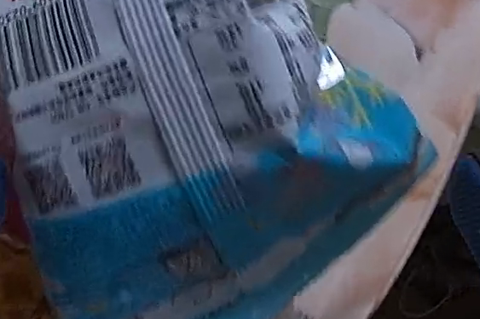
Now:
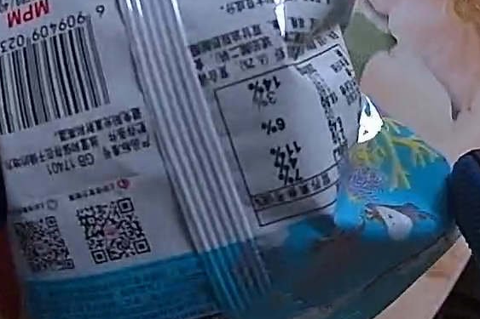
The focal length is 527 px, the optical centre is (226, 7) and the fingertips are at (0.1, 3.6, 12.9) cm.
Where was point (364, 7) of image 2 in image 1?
out of view
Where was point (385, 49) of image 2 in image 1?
[347, 2]
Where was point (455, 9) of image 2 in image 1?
out of view
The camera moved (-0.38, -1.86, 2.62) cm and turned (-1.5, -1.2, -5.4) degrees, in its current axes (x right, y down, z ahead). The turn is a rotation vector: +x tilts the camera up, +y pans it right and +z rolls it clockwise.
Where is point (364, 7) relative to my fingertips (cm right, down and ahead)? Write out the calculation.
In image 1: out of view, so can't triangulate
Depth by eye ≈ 19.4 cm
Right of the camera = (x - centre x) · depth / focal length = (364 - 226) · 19.4 / 527 = 5.1 cm
Down from the camera = (y - centre y) · depth / focal length = (7 - 7) · 19.4 / 527 = 0.0 cm
From the fingertips = (right, down, depth) - fingertips = (5.1, 0.0, 19.4) - (0.1, 3.6, 12.9) = (5.0, -3.6, 6.5) cm
Would the fingertips close on that exact spot? no
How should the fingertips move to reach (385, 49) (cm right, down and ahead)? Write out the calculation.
In image 1: (347, 2)
Lens distortion: small
Without the rotation = (347, 2) rotated by (1.5, 1.2, 5.4) degrees = (359, 0)
Disparity in y = 0 - 49 = -49 px
Pixels from centre = 0 - 7 = -7 px
Depth = (focal length · move down - pixels from centre · move ahead) / disparity = (527 · (-1.86) - (-7) · 2.62) / (-49) = (-980.22 - (-18.34)) / (-49) = -961.88 / (-49) = 19.6 cm
Right of the camera ≈ 6.1 cm
Down from the camera ≈ 1.6 cm
From the fingertips = (right, down, depth) - fingertips = (6.1, 1.6, 19.6) - (0.1, 3.6, 12.9) = (6.0, -2.0, 6.7) cm
Would the fingertips close on that exact spot? no
